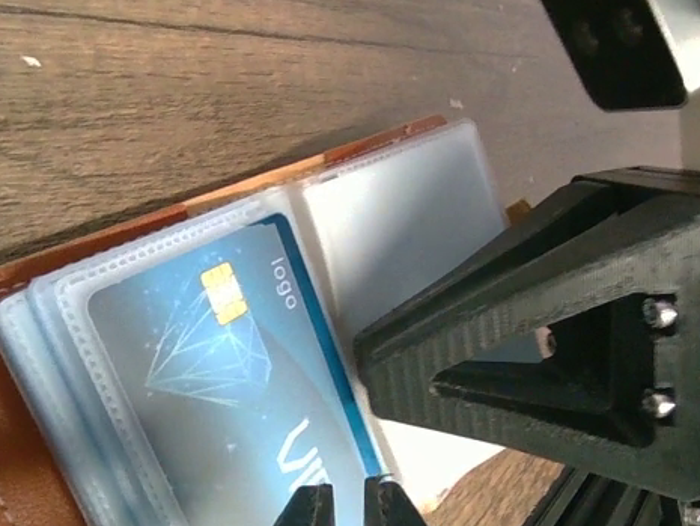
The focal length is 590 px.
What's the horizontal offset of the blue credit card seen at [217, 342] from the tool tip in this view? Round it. left 1 in
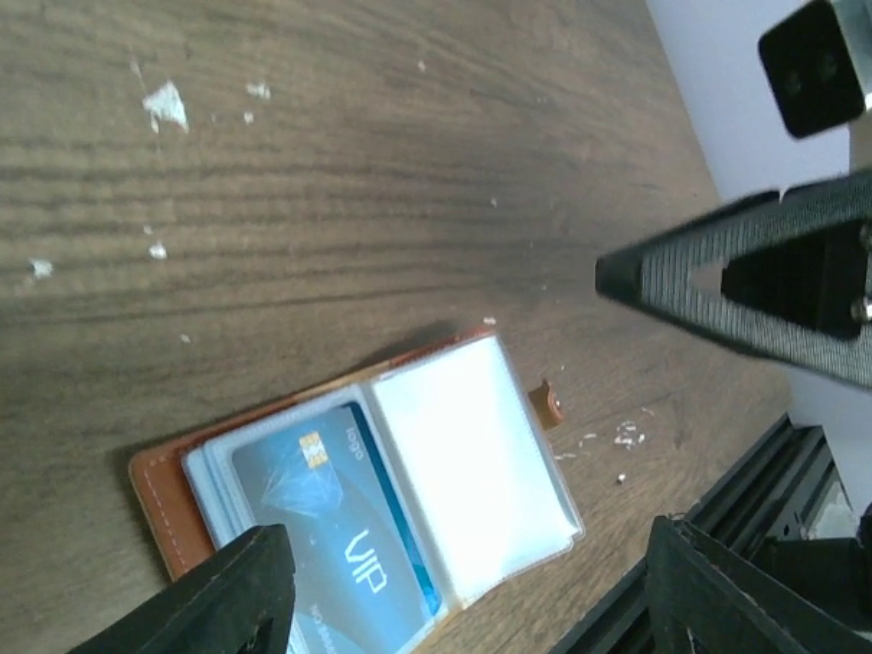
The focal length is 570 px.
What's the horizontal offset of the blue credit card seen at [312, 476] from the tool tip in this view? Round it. left 2 in
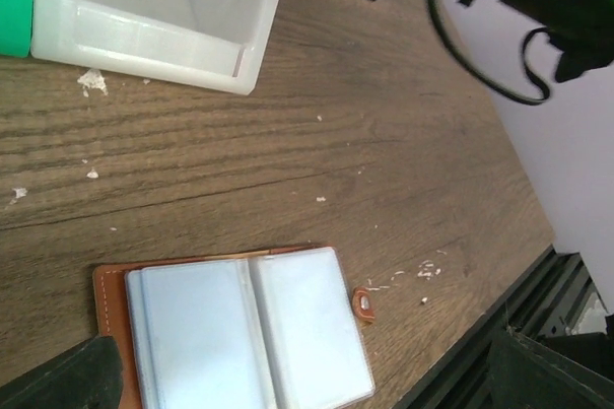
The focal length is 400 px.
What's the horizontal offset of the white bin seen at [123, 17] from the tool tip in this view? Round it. left 4 in
